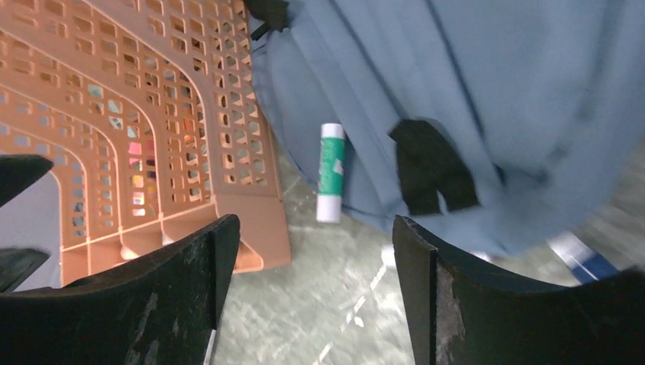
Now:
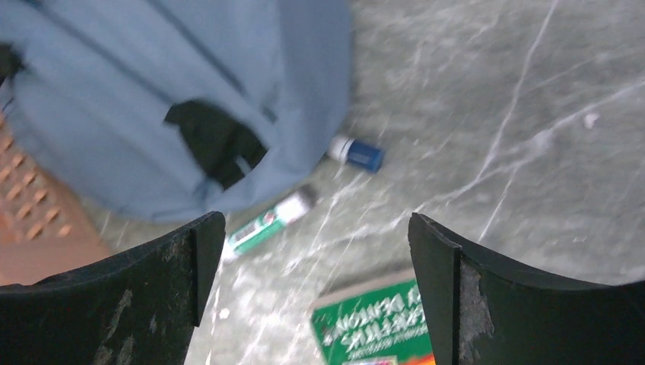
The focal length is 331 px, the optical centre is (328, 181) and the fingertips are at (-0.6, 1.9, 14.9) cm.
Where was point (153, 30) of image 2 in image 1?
[416, 36]
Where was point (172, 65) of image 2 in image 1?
[418, 78]
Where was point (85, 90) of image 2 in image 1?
[328, 69]
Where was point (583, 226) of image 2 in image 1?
out of view
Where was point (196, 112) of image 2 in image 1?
[422, 137]
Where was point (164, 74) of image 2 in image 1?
[407, 84]
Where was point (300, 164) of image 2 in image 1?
[511, 244]
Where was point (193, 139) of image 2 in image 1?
[406, 160]
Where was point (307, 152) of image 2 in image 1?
[523, 237]
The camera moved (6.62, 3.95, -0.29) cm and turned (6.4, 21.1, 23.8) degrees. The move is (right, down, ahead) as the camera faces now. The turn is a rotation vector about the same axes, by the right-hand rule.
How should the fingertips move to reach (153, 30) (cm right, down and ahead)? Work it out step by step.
Same point in image 1: (416, 36)
Lens distortion: small
Without the rotation = (416, 36) rotated by (-6.4, -21.1, -23.8) degrees = (238, 80)
Disparity in x = 238 - 153 = 85 px
Pixels from centre = 238 - 328 = -90 px
Depth = (focal length * move right - pixels from centre * move ahead) / disparity = (331 * 6.62 - (-90) * (-0.29)) / 85 = (2191.22 - 26.1) / 85 = 2165.12 / 85 = 25.5 cm
Right of the camera ≈ -13.7 cm
Down from the camera ≈ -11.7 cm
From the fingertips = (right, down, depth) - fingertips = (-13.7, -11.7, 25.5) - (-0.6, 1.9, 14.9) = (-13.1, -13.6, 10.6) cm
Between the fingers? no
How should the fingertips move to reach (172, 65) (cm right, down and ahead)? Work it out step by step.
Same point in image 1: (418, 78)
Lens distortion: small
Without the rotation = (418, 78) rotated by (-6.4, -21.1, -23.8) degrees = (257, 116)
Disparity in x = 257 - 172 = 85 px
Pixels from centre = 257 - 328 = -71 px
Depth = (focal length * move right - pixels from centre * move ahead) / disparity = (331 * 6.62 - (-71) * (-0.29)) / 85 = (2191.22 - 20.59) / 85 = 2170.63 / 85 = 25.5 cm
Right of the camera ≈ -12.2 cm
Down from the camera ≈ -9.0 cm
From the fingertips = (right, down, depth) - fingertips = (-12.2, -9.0, 25.5) - (-0.6, 1.9, 14.9) = (-11.6, -10.9, 10.6) cm
Between the fingers? no
